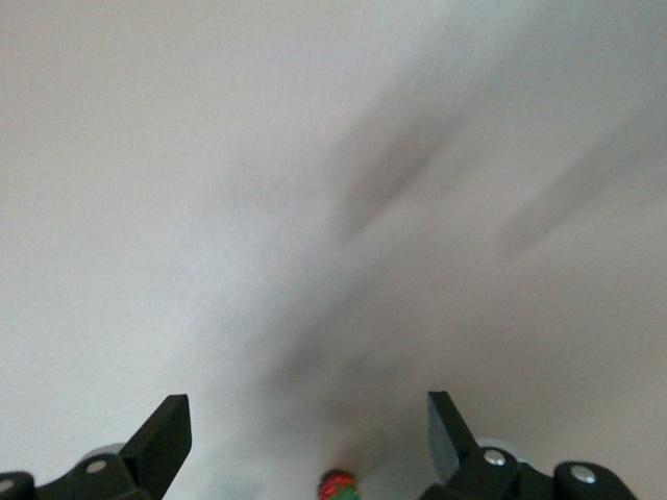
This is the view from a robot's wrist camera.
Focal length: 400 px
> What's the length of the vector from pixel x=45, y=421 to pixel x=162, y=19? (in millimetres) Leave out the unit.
352
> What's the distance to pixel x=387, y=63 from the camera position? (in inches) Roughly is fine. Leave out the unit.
7
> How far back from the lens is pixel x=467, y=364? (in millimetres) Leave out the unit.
255
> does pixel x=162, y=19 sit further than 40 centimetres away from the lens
No.
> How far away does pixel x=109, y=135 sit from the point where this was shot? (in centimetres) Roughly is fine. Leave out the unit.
23
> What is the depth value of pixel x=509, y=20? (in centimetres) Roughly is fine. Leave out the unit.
17
